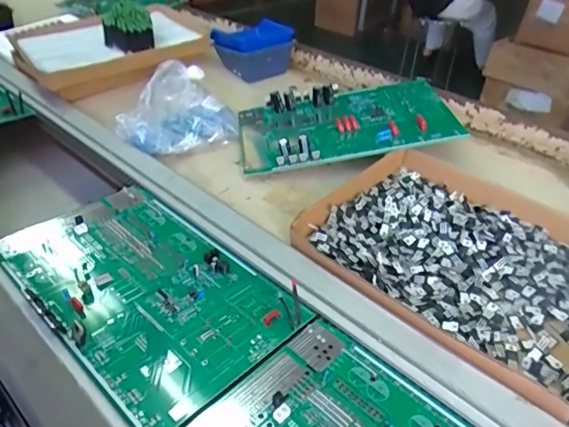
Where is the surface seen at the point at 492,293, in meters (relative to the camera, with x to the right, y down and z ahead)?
(0.209, 0.080, 0.478)

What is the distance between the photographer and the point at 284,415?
370 mm

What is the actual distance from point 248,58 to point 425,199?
454mm

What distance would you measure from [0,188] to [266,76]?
1.780ft

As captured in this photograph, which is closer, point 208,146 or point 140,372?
point 140,372

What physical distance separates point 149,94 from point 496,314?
0.539 m

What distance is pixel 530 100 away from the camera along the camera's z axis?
2.500 m

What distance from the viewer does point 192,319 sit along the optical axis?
447 mm

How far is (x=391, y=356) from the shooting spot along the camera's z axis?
1.378 feet

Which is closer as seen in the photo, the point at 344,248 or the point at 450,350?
the point at 450,350

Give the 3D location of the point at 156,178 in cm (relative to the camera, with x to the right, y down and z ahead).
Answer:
(-17.6, -4.8, 65.1)

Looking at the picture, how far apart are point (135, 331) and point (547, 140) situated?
0.612 meters

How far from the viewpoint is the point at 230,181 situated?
63.7cm

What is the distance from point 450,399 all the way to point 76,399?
0.293m

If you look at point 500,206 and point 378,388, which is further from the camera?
point 500,206

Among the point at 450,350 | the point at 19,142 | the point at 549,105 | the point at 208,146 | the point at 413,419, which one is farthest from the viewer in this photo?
the point at 549,105

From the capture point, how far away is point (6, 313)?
434 mm

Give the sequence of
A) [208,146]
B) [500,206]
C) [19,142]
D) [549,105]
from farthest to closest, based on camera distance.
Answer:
[549,105]
[19,142]
[208,146]
[500,206]

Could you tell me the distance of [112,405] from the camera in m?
0.370

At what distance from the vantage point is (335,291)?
47.2 cm

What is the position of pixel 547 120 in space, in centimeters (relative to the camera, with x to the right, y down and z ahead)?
(139.5, -49.2, 251.6)

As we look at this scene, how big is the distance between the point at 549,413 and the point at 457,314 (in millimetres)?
110

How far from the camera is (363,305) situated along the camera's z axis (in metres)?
0.461
